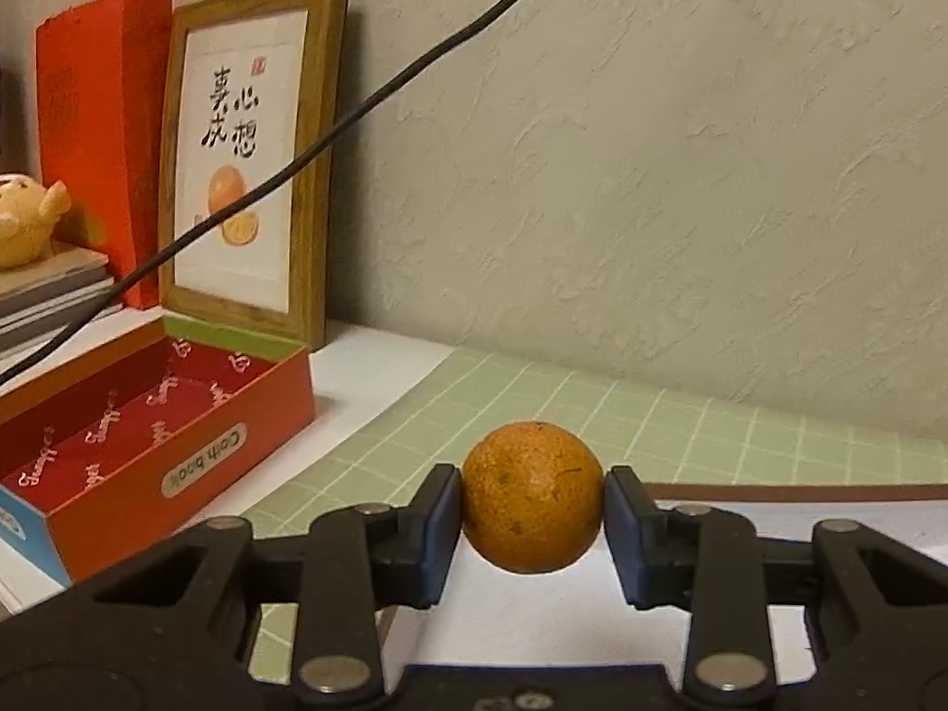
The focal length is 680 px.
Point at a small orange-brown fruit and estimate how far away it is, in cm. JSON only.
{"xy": [529, 481], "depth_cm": 14.3}
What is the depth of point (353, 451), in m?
0.44
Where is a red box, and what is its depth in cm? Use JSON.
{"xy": [102, 52], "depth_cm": 59.3}
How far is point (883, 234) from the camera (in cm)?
45.3
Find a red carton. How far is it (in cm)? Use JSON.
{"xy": [92, 460], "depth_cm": 40.6}
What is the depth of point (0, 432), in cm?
36.4
